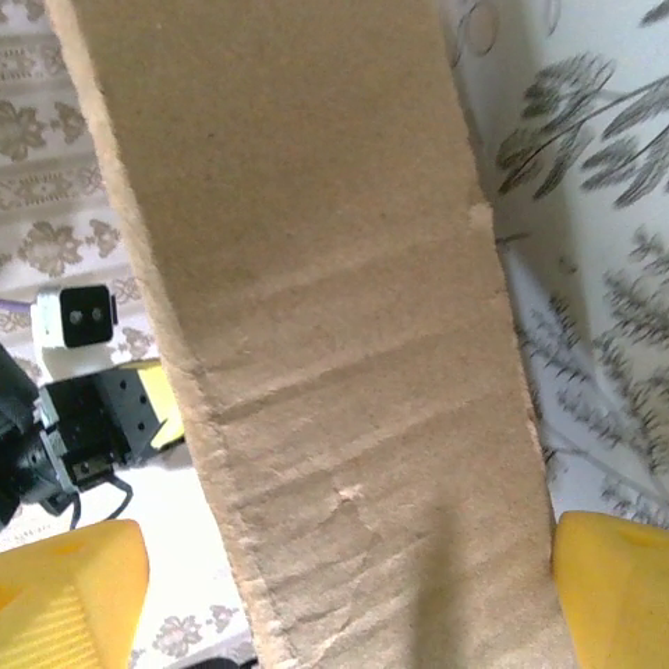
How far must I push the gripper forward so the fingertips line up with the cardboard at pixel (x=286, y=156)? 10mm
